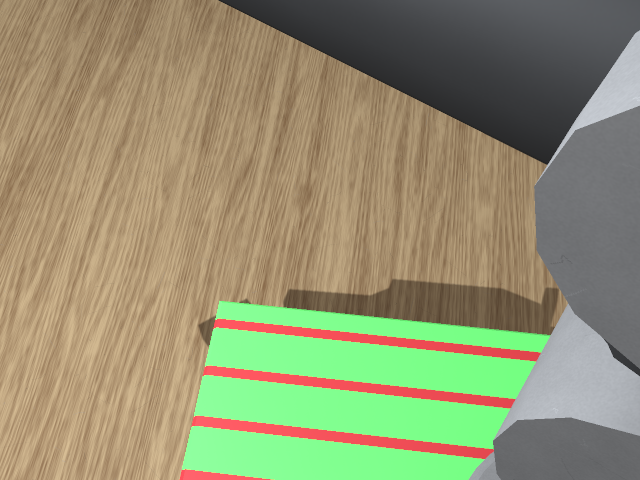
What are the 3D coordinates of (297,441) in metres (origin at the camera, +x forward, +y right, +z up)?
(0.460, -0.011, -0.097)

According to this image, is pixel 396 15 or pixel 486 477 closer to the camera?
pixel 396 15

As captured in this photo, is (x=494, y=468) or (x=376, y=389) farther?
(x=376, y=389)

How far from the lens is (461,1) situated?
0.660 feet

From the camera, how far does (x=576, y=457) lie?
249 millimetres

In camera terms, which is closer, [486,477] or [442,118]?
[486,477]

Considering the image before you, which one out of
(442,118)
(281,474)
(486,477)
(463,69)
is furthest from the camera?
(442,118)

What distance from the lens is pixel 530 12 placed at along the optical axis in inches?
7.58

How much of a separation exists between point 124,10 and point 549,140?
5.072 feet

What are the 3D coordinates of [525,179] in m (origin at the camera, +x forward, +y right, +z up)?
(1.421, 0.306, 0.090)

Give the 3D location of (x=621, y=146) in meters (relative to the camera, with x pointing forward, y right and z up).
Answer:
(0.163, 0.052, 0.016)

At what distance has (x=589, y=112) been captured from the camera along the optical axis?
6.61 inches

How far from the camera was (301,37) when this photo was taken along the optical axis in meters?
0.246

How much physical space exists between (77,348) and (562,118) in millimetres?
1139

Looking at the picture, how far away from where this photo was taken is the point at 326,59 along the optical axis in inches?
62.03

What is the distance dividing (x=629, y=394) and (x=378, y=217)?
1150 millimetres

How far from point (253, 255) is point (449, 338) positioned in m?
0.868

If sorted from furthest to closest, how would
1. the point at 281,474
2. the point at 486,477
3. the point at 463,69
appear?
the point at 281,474
the point at 486,477
the point at 463,69

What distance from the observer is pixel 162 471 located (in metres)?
1.158

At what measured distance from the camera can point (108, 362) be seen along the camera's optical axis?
1247mm

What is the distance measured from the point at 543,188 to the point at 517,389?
0.310 m

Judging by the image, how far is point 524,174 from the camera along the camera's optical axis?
1427 mm

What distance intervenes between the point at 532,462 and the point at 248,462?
21.6 centimetres
